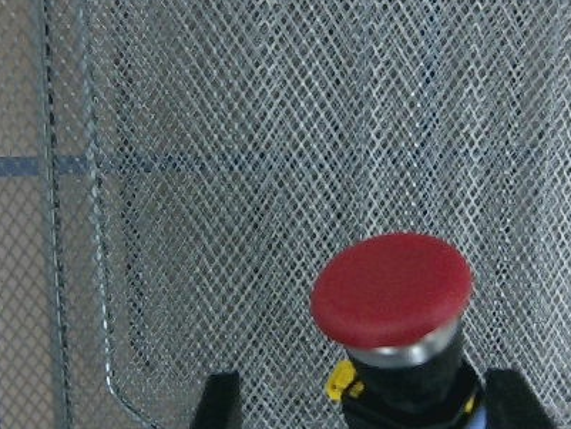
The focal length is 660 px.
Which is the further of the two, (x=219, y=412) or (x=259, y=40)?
(x=259, y=40)

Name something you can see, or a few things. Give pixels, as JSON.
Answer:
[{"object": "button", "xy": [393, 290]}]

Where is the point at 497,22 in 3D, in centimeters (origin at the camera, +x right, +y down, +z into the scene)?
(9.8, -8.9, 29.9)

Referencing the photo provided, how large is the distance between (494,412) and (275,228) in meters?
0.197

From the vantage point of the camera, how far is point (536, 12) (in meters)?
0.296

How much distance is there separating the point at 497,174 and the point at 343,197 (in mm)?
76

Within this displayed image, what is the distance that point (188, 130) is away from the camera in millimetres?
319

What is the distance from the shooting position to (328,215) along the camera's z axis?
1.089 ft

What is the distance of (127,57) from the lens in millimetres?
316

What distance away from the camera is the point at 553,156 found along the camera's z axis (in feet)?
1.031

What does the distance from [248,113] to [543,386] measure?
0.198 m

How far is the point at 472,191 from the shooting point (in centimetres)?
32.2

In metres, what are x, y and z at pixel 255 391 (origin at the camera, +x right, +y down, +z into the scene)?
(-0.015, 0.090, 0.348)

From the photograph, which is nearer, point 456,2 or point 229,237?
point 456,2

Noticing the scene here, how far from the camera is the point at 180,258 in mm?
336

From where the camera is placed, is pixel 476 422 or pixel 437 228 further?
pixel 437 228

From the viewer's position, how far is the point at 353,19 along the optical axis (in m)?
0.301

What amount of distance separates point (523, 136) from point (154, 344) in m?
0.212
